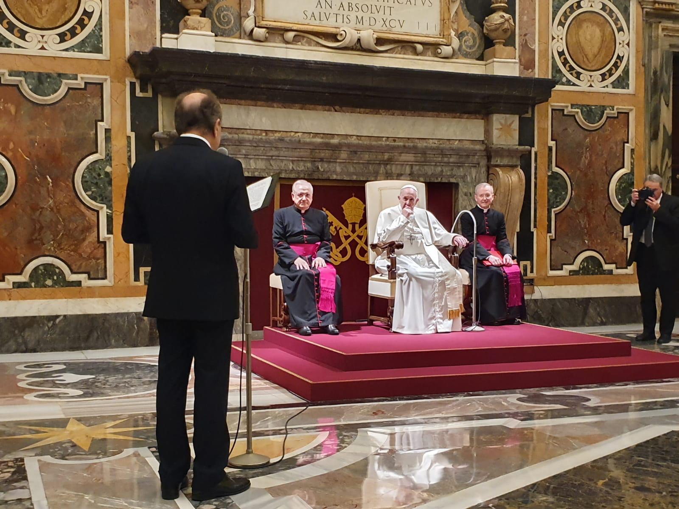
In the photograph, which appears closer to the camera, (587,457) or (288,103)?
(587,457)

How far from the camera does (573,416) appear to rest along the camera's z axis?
14.3 ft

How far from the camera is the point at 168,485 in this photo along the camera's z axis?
118 inches

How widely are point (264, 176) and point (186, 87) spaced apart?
39.7 inches

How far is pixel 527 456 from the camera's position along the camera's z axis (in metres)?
3.54

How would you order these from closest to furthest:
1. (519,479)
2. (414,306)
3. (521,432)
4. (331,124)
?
1. (519,479)
2. (521,432)
3. (414,306)
4. (331,124)

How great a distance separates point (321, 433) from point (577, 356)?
247 cm

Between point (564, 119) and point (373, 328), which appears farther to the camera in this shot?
point (564, 119)

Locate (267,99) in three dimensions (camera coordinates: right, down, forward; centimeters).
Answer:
(-62, -135, 716)

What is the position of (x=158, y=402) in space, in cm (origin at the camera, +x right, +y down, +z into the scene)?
(-65, 54, 298)

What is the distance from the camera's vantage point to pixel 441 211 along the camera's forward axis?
8031mm

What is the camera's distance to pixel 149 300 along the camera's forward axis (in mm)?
2955

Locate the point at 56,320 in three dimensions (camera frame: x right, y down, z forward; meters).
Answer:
(-2.29, 0.53, 6.68)

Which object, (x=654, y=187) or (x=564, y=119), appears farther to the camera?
(x=564, y=119)

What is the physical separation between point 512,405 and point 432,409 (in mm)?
473

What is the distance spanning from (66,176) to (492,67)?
401cm

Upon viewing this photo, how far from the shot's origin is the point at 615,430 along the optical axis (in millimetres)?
4031

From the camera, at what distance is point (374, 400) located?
189 inches

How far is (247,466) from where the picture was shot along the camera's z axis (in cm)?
334

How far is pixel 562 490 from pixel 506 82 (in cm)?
527

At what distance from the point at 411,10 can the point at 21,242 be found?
4.03 m

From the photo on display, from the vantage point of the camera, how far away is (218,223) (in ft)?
9.65

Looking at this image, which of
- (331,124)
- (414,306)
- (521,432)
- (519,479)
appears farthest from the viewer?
(331,124)
